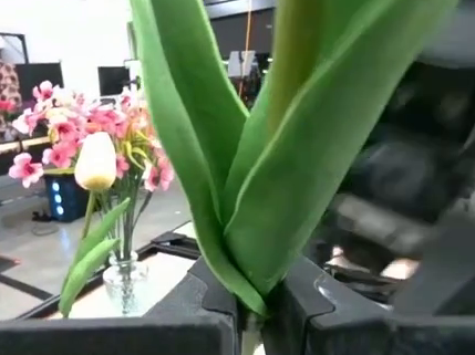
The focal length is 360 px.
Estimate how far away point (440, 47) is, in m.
0.126
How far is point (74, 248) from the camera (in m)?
3.008
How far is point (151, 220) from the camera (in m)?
3.560
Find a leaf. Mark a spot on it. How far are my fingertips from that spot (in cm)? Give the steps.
Where the fingertips would meet: pixel (247, 246), depth ≈ 11.0 cm
Leaf: pixel (297, 173), depth ≈ 6.3 cm
Forward = object depth - fingertip depth = 6.3 - 11.0 = -4.7 cm
Right of the fingertips ≈ 0.5 cm
Down from the fingertips ≈ -2.1 cm
Distance = √(forward² + right² + down²) = √((-4.7)² + 0.5² + (-2.1)²) = 5.2 cm
